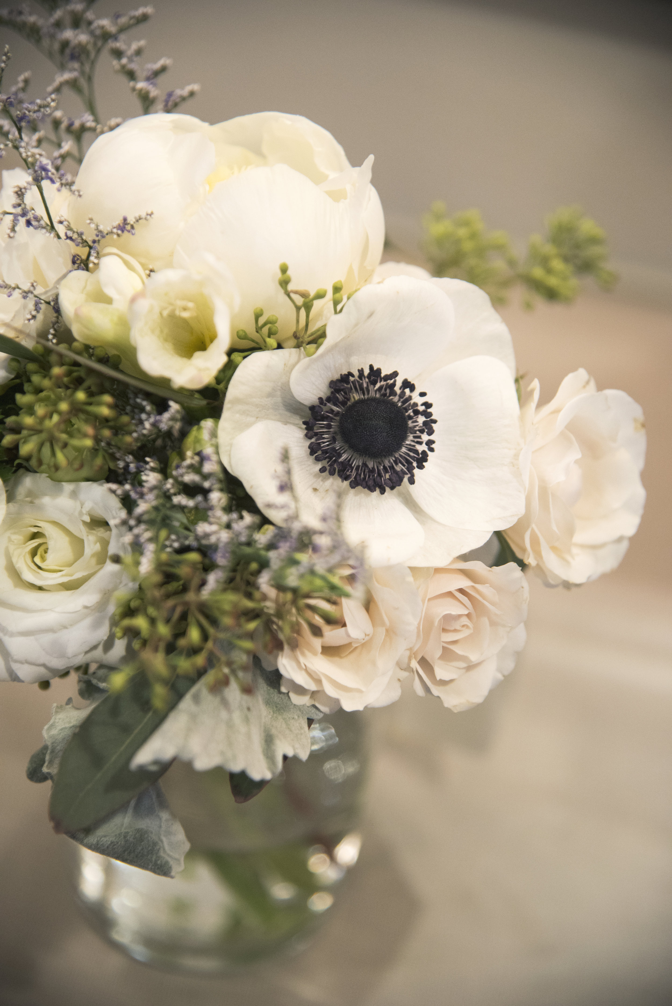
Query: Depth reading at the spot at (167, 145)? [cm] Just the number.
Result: 21.6
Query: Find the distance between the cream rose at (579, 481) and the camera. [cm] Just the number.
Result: 25.1
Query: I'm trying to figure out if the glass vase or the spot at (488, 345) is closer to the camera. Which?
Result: spot at (488, 345)
